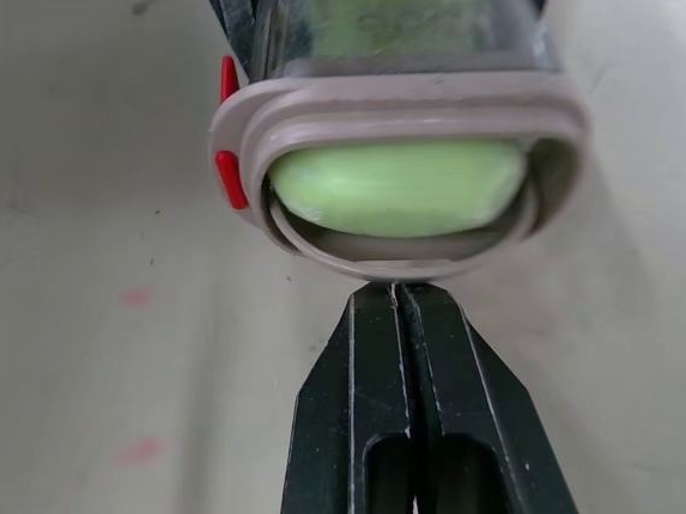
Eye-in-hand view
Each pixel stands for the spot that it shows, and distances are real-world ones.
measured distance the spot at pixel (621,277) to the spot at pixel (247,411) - 0.104 metres.
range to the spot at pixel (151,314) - 0.113 metres.
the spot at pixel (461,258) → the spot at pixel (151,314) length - 0.076 metres.
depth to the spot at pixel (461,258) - 0.082 metres.
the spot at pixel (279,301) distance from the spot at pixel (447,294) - 0.047 metres.
